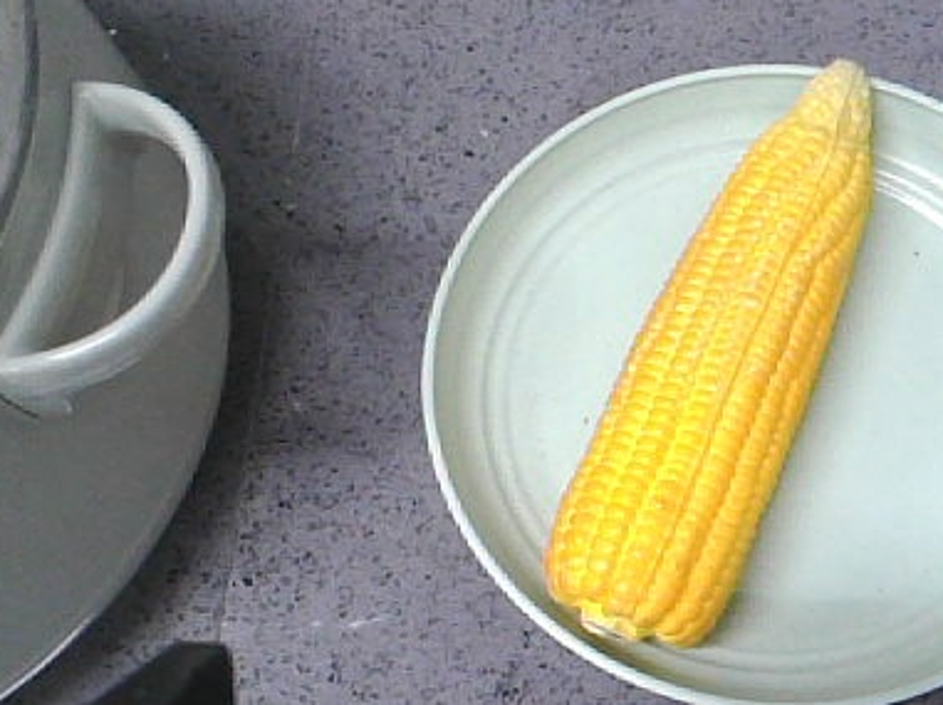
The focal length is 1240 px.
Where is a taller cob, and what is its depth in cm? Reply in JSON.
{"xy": [662, 505], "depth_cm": 30.3}
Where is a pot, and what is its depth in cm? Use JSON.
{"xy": [13, 451], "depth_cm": 26.6}
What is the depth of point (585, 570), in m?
0.303
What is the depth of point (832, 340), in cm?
36.7
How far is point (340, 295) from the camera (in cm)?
39.3
